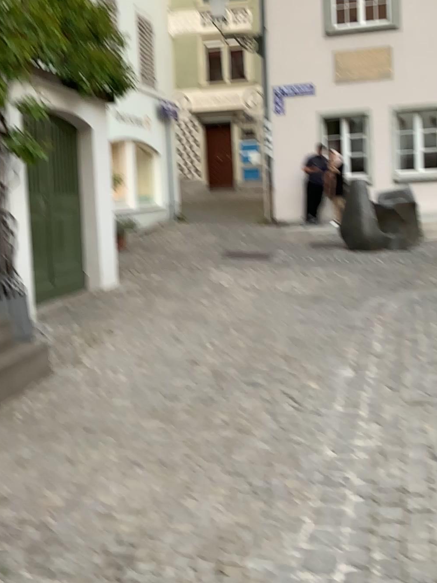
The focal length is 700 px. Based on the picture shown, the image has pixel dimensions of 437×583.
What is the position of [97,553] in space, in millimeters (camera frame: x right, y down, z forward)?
(-458, 990, 2715)

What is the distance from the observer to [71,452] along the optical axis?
3.58 meters

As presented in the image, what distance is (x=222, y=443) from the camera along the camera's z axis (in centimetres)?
377

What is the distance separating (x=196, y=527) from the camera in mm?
2928

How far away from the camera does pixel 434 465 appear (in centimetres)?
346

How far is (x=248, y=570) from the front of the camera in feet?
8.70

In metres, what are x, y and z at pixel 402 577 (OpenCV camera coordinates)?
(0.65, 1.01, 2.59)

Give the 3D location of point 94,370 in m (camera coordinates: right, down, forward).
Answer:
(-0.86, 0.55, 4.87)

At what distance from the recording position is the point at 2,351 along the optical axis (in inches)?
177

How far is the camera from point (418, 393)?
14.6ft

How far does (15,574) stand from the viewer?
2584 millimetres

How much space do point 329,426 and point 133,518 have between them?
144cm

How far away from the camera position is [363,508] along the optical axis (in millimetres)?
3094
